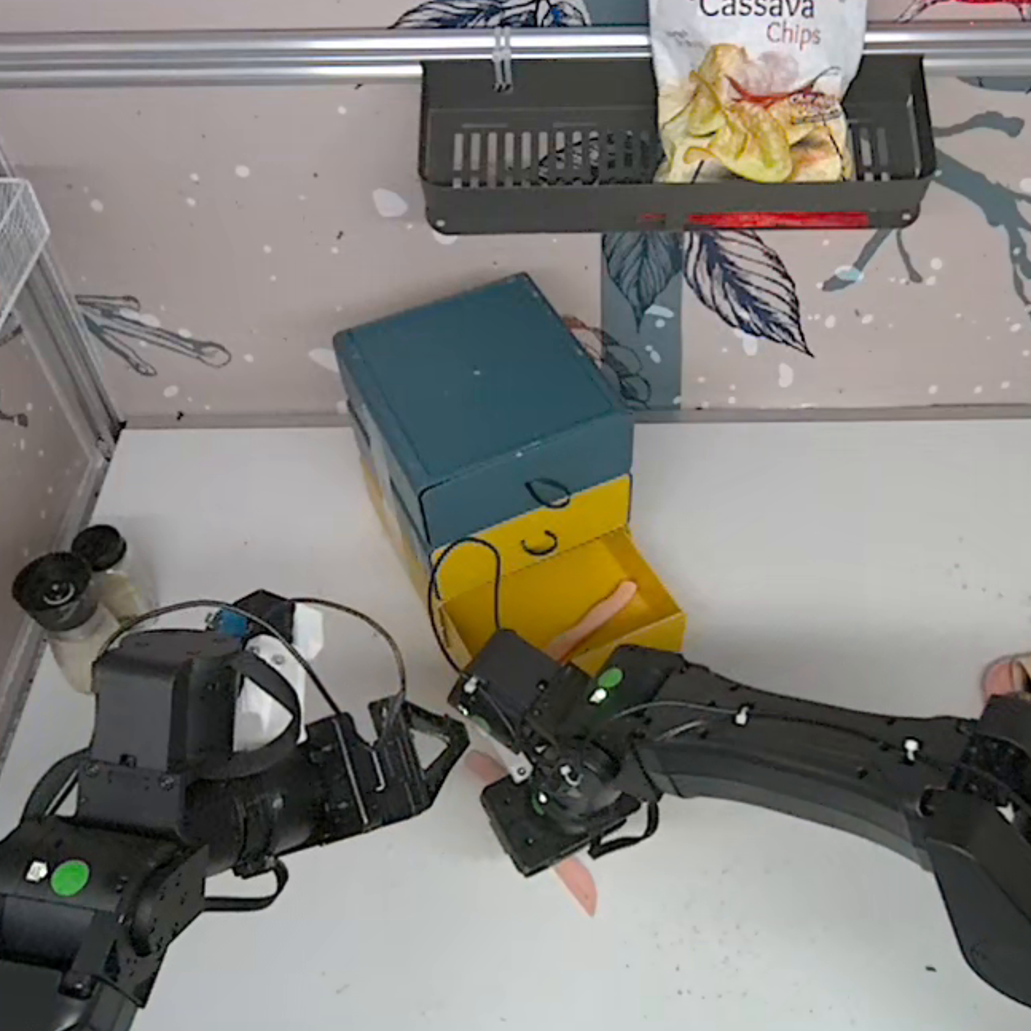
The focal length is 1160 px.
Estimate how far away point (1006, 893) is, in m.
0.510
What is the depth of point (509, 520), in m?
0.947
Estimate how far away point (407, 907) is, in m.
0.880
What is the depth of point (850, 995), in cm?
85.4
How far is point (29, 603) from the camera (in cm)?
94.9
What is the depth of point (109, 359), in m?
1.216
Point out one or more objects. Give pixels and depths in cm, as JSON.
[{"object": "teal yellow drawer cabinet", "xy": [493, 440], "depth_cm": 90.7}]
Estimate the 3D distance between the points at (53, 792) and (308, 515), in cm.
62.9
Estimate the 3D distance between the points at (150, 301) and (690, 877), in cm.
77.3
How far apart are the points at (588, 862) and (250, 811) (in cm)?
38.8
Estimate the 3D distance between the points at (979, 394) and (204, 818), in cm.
96.8
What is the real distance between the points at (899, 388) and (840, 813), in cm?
77.0
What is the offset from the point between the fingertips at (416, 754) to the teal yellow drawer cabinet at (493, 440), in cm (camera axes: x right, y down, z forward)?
3.2, -21.0, 17.5
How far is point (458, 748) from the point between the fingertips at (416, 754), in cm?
5.4
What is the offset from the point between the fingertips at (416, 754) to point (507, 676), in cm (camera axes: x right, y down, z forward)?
5.8, -5.1, -1.0
